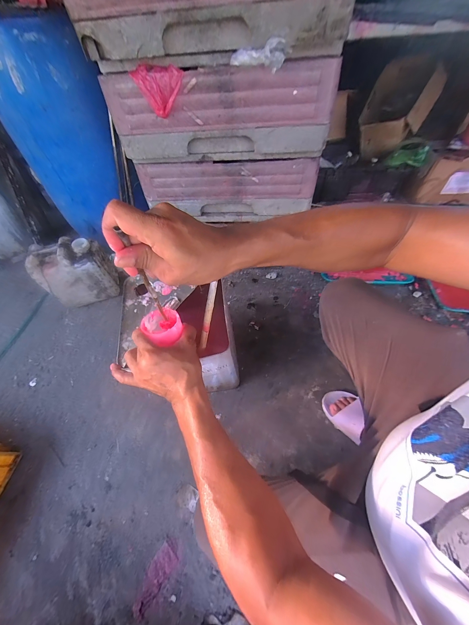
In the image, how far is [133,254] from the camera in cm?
24.0

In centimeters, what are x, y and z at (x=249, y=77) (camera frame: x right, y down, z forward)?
(3.5, -54.7, 55.7)

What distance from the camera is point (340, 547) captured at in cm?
35.9

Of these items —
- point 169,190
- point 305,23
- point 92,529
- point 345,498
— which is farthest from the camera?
point 169,190

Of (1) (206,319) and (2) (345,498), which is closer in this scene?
(2) (345,498)

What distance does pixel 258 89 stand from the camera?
22.74 inches

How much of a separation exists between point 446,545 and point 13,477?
1.015 m

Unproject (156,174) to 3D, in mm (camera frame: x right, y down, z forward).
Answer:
(-257, -454, 787)

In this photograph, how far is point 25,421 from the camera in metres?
0.781

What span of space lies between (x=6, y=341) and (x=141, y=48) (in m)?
1.051

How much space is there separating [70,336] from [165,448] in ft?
1.879

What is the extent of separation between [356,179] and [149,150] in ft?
3.259

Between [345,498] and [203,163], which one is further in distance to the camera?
[203,163]

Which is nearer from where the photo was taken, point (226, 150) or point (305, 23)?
point (305, 23)

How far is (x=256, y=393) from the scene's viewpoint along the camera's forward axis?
773 mm

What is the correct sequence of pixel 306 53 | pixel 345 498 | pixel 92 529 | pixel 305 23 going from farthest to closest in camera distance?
pixel 92 529 → pixel 306 53 → pixel 305 23 → pixel 345 498

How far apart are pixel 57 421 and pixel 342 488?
2.766ft

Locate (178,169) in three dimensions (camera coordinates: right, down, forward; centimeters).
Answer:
(-17.8, -45.4, 76.3)

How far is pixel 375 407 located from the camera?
0.452 meters

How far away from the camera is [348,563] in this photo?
348mm

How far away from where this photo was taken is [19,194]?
0.926 meters

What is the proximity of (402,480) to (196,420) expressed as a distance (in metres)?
0.267

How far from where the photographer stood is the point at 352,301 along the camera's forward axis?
0.459 meters
